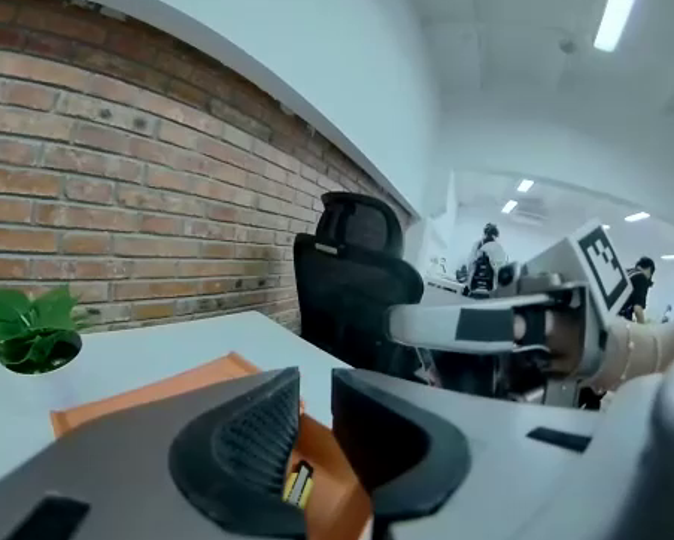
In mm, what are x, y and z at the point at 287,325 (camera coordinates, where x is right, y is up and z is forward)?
(-234, -268, 1035)

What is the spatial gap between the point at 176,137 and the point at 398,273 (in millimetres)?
647

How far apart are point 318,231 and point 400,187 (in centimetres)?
110.5

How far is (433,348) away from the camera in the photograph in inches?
5.21

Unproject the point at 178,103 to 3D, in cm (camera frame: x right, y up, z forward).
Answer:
(-38.8, 41.5, 39.4)

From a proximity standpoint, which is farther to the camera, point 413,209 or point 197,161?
point 413,209

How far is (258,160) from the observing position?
659 mm

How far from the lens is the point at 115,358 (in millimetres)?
268

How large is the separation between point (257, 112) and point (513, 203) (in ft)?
19.298

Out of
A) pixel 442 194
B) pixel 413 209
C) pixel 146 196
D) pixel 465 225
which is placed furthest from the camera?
pixel 465 225

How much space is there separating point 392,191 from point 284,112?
1016 millimetres

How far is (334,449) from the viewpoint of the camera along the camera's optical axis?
0.779 feet

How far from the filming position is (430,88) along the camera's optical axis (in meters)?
1.681

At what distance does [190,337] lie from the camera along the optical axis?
0.415 metres

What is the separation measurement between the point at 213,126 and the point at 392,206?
1.540 m

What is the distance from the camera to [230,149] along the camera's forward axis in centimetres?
56.5

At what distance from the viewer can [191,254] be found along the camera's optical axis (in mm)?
558

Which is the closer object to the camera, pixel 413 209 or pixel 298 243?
pixel 298 243

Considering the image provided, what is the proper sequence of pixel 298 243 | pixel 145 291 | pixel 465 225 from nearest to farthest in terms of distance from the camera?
pixel 145 291, pixel 298 243, pixel 465 225

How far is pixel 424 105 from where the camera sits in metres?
1.612

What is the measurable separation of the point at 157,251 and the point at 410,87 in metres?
1.784

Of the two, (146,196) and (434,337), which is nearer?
(434,337)

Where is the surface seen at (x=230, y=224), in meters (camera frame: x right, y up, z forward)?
(-0.331, 0.141, 0.643)
